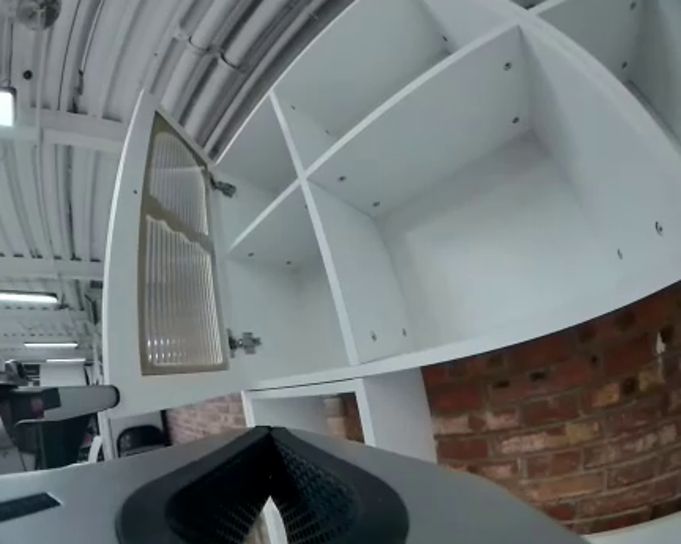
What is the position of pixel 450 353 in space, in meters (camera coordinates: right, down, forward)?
(0.117, 0.081, 0.239)

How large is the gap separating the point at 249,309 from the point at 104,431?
218.3cm

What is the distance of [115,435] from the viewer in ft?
3.63

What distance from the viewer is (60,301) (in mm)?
1810

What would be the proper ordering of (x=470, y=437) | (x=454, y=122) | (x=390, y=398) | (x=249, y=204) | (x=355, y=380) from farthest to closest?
1. (x=249, y=204)
2. (x=470, y=437)
3. (x=454, y=122)
4. (x=390, y=398)
5. (x=355, y=380)

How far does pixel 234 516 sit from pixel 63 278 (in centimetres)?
340.3

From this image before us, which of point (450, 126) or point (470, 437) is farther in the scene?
point (470, 437)

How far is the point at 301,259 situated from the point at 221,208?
10.22 inches

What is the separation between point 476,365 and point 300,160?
1.717 feet

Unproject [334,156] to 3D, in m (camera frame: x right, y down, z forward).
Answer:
(-0.003, -0.181, 0.368)

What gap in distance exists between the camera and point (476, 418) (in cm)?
43.1

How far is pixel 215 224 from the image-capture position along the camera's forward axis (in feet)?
1.76

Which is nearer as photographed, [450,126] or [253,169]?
[450,126]

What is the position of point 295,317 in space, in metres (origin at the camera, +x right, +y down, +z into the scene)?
(-0.116, 0.120, 0.611)

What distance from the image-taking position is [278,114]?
467mm

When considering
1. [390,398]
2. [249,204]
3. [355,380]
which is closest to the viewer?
[355,380]

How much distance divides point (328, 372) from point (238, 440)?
0.814 feet

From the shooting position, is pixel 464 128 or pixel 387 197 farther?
pixel 387 197

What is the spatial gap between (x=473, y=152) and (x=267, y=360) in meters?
0.60

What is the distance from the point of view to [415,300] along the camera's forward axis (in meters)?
0.50

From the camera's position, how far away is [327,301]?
2.030 ft

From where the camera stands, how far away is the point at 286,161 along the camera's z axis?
70.5 cm

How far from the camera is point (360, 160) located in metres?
0.39
